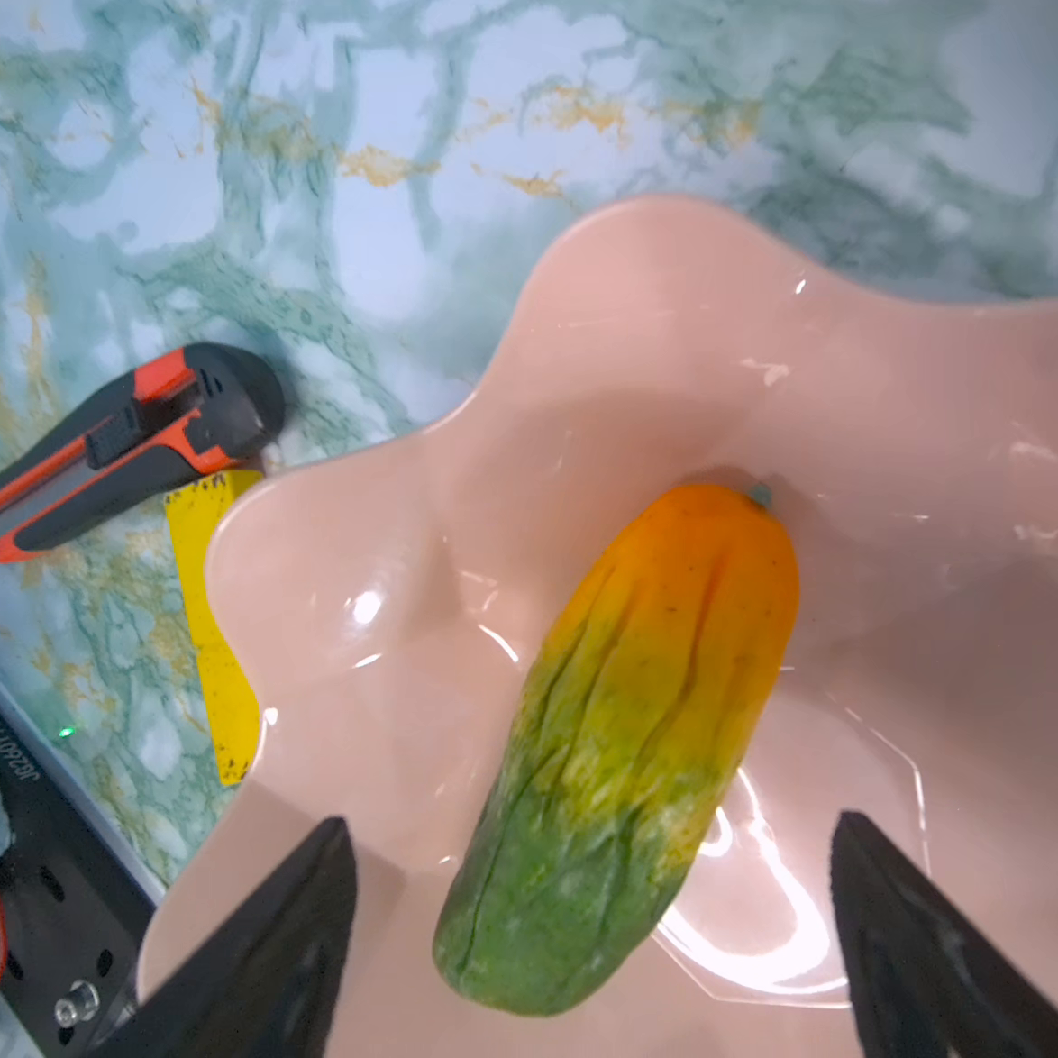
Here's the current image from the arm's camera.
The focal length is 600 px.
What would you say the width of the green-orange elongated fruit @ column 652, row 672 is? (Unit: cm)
4 centimetres
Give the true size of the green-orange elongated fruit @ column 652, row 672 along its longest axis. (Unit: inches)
5 inches
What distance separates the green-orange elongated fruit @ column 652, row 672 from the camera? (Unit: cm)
11 centimetres
